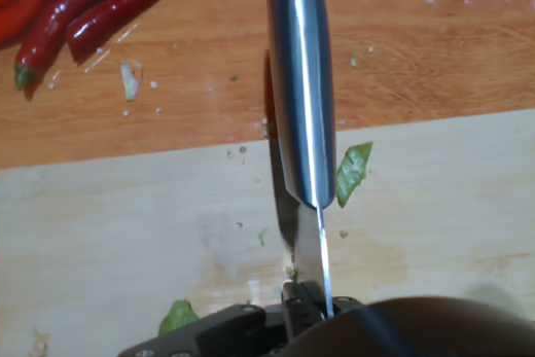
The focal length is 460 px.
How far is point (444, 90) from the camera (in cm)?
27.0
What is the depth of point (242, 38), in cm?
28.4
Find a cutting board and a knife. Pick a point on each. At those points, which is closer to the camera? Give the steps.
Cutting board: pixel (129, 233), depth ≈ 24.4 cm
Knife: pixel (300, 55), depth ≈ 16.8 cm
Depths: 16.8 < 24.4
Answer: knife
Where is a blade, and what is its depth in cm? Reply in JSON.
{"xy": [312, 252], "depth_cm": 17.3}
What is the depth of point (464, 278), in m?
0.231
